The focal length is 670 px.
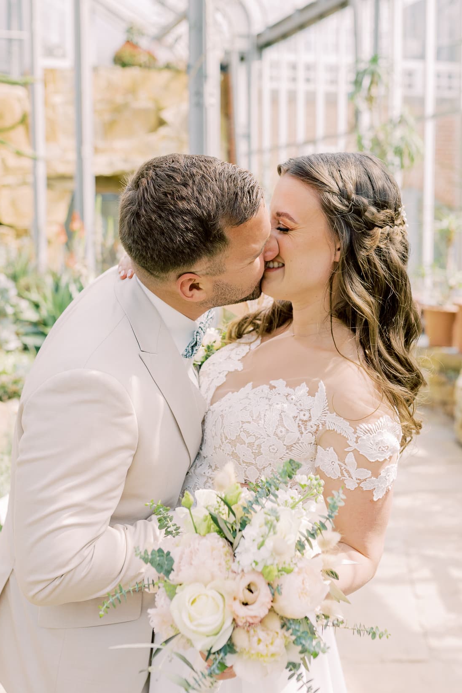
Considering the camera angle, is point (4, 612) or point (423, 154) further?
point (423, 154)

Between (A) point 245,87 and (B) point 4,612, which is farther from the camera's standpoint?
(A) point 245,87

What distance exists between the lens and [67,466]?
1.32 m

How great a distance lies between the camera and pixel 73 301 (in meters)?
1.75

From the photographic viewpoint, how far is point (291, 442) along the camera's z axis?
1796 millimetres

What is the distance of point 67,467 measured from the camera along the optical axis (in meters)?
1.32

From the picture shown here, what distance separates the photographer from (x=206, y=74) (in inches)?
143

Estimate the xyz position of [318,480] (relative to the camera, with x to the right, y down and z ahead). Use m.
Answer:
(0.17, 0.26, 1.29)

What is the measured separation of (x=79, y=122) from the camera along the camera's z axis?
8633mm

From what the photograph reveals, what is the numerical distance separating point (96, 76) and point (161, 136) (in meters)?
1.64

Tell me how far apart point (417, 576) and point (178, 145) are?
1139 centimetres

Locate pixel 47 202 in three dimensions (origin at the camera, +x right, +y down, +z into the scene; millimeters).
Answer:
(-3644, -2849, 13372)

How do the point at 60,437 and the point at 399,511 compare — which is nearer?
the point at 60,437

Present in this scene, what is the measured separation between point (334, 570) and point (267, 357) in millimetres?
845

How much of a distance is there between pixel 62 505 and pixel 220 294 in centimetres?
68

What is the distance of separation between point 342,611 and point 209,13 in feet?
10.3

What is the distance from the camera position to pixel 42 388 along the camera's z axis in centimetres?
137

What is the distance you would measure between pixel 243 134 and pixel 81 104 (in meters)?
5.00

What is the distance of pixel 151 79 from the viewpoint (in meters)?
13.2

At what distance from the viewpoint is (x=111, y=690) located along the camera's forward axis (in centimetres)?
155

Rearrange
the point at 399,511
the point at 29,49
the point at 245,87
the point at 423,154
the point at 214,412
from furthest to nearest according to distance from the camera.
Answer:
the point at 245,87 → the point at 29,49 → the point at 423,154 → the point at 399,511 → the point at 214,412

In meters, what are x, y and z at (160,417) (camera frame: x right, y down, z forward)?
(-0.16, 0.16, 1.54)

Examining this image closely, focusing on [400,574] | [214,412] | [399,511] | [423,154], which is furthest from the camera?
[423,154]
